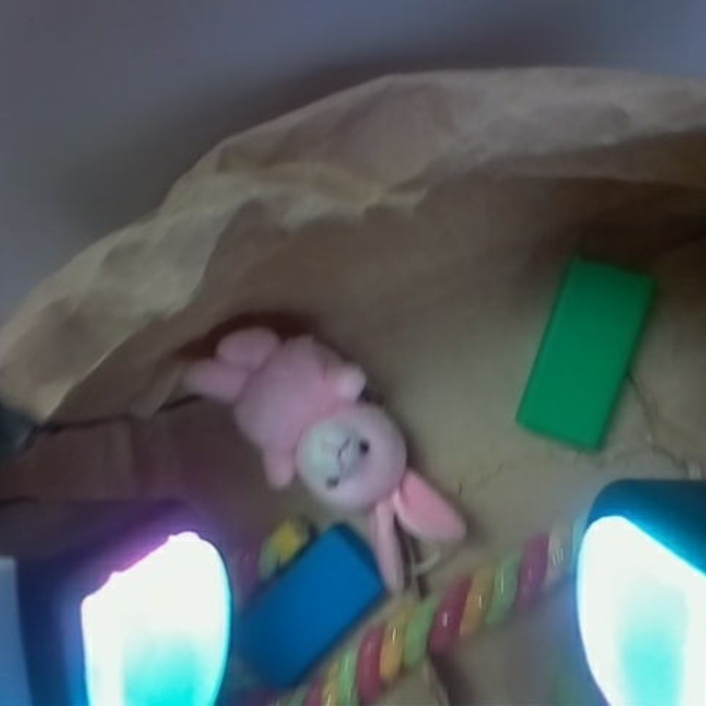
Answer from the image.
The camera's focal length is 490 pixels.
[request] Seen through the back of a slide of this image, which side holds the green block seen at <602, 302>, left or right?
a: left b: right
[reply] a: left
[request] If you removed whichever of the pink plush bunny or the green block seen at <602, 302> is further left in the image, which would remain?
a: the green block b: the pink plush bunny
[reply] a: the green block
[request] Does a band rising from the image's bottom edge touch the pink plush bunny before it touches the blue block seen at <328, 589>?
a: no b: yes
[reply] a: no
